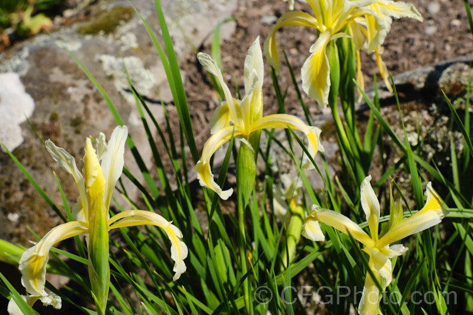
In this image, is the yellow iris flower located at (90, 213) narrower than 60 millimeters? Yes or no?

no

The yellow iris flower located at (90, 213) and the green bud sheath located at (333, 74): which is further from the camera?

The green bud sheath is the farther one.

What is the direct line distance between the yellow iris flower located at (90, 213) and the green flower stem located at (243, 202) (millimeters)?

93 millimeters

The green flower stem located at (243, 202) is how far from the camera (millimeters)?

Roughly 305 millimeters from the viewpoint.

